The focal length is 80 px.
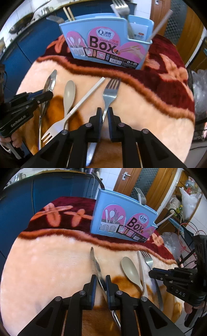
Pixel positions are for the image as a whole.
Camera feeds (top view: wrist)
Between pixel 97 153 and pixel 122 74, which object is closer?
pixel 97 153

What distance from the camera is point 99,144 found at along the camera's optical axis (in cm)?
10.0

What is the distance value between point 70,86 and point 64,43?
0.727 feet

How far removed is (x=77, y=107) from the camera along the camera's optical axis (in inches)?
4.76

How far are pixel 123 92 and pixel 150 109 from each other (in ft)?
0.189

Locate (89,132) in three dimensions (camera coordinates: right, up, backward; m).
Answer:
(-0.014, -0.044, -0.072)

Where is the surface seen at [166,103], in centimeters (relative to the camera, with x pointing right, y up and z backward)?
(12.1, -2.6, -11.7)

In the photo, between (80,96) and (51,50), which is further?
(51,50)

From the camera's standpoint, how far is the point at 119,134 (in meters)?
0.070

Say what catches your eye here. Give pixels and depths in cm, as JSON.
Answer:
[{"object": "blue utensil box", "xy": [107, 42], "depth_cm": 12.5}, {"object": "metal fork", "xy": [111, 90], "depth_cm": 13.3}, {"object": "beige spoon", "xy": [69, 93], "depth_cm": 13.6}, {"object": "white plastic fork", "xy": [77, 107], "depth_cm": 12.1}]

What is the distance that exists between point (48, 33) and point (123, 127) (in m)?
0.765

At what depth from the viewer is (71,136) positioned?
65mm

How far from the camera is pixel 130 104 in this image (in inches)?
4.93

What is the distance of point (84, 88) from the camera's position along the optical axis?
14.5 centimetres

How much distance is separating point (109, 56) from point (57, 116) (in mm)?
157

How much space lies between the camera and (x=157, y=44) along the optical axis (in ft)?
0.698

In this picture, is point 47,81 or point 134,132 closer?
point 134,132

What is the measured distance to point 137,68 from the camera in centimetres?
16.3
